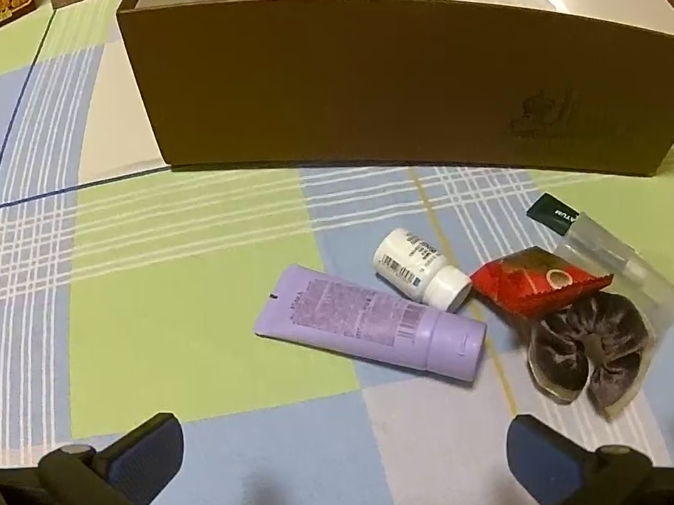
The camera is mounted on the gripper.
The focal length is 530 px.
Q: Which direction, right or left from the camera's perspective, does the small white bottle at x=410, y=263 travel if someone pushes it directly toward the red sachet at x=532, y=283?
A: right
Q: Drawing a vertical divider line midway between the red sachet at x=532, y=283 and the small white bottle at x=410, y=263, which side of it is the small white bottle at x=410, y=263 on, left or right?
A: left
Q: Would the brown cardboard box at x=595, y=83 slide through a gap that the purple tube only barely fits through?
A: no
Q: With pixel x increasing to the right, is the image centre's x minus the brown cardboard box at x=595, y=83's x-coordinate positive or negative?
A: negative
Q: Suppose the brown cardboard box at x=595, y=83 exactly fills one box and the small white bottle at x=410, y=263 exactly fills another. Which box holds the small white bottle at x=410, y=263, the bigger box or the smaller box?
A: the smaller box
